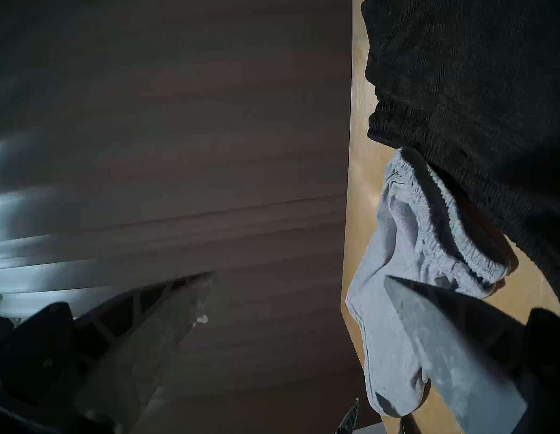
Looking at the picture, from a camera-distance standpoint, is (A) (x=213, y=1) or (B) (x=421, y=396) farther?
(A) (x=213, y=1)

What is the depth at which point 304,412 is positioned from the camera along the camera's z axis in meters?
1.821

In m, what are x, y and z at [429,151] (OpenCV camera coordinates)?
(0.123, -0.053, 0.198)

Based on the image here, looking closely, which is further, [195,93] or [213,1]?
[195,93]

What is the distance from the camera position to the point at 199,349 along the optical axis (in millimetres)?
1585

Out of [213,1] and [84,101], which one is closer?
[213,1]

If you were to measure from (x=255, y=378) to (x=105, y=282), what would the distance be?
1.298 metres

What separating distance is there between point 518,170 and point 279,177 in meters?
0.939

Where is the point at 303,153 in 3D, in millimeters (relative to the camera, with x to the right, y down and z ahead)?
(89, -243, 987)

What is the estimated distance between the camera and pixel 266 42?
75.6 cm

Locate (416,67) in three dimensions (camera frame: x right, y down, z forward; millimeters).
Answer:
(113, -125, 192)

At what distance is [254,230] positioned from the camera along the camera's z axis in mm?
1159

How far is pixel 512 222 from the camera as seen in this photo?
129mm

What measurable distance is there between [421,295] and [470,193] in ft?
0.483

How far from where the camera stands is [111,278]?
121.9cm

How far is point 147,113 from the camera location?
83.8 centimetres

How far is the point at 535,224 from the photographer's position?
0.369 feet

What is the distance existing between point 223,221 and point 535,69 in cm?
109.2

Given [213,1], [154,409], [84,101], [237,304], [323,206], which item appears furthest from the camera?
[154,409]

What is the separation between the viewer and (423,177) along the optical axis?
199 mm

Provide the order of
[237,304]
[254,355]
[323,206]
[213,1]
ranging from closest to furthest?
[213,1], [323,206], [237,304], [254,355]

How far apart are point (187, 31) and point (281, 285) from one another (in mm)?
1172

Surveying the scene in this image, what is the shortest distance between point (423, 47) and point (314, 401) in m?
2.309
